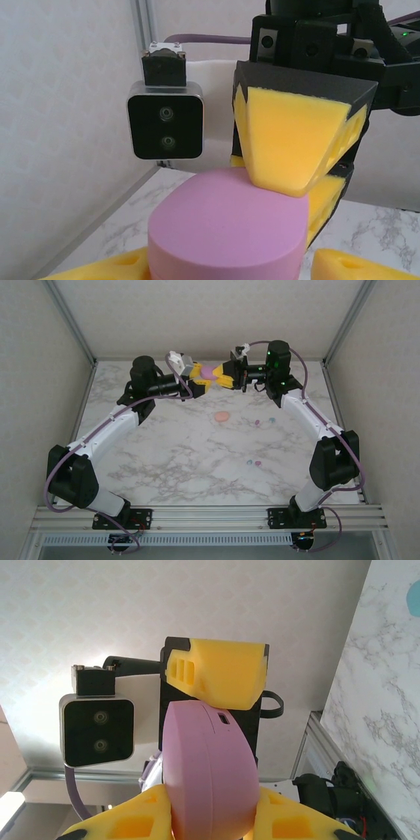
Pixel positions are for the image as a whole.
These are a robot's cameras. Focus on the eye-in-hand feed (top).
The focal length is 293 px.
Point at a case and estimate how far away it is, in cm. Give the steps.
Position in the image: (224, 234)
Edge pixels: (148, 244), (302, 260)
Size in pixels = sqrt((302 - 148)**2 + (260 - 244)**2) = 155 px
True size ~ 3.6 cm
Depth = focal length * true size / size in pixels = 293 * 3.6 / 155 = 6.8 cm
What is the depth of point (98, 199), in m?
0.654
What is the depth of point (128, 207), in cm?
66.7
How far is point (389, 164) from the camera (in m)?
0.686
